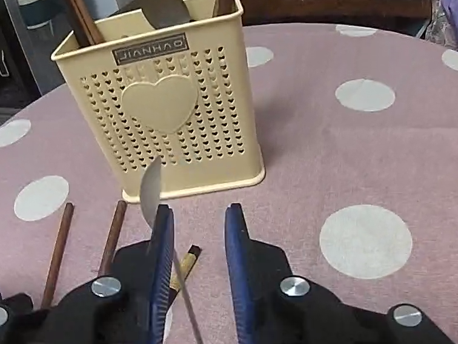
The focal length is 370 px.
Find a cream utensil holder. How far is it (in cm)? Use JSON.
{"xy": [169, 94], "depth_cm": 27.2}
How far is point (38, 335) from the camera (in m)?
0.068
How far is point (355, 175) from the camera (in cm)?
30.2
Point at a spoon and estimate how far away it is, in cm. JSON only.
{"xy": [163, 6], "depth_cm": 29.3}
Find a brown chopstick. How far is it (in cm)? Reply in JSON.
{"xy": [69, 206], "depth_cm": 34.7}
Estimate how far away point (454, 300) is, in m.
0.182
